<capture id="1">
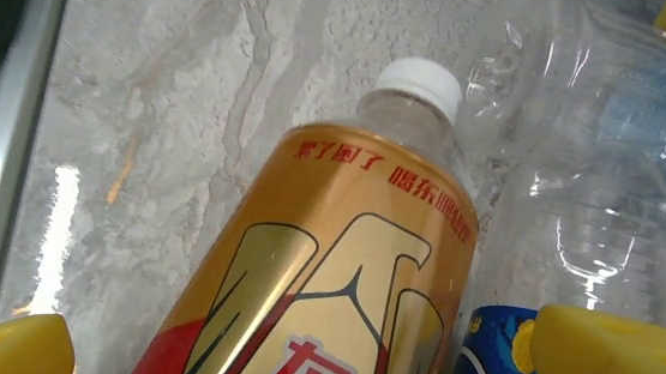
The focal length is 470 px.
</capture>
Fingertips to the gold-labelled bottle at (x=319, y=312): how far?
0.2 in
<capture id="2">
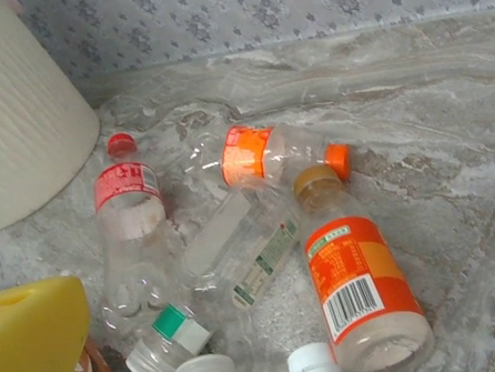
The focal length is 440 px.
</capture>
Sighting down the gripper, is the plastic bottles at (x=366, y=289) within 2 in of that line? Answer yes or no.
no
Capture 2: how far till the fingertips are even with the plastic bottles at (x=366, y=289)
4.6 in
